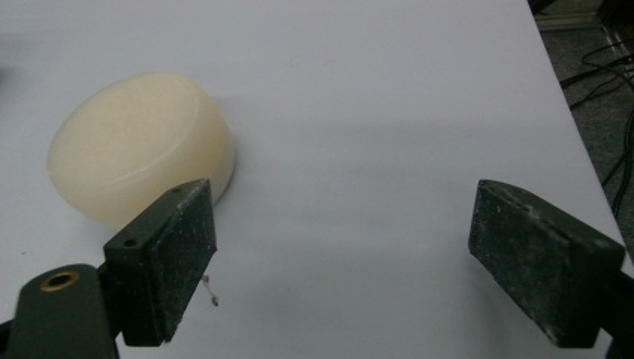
### Determine the distance from the spot at <548, 109> to the soap seen at <141, 147>. Give it in metres. Reply in plain English.
Looks like 0.155 meters.

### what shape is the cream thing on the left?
short, rounded cylinder

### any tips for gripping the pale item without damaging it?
grip the sides gently

### The soap seen at <141, 147> — depth (metres)? Reply in plain English.
0.112 meters.

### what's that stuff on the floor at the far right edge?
black cables

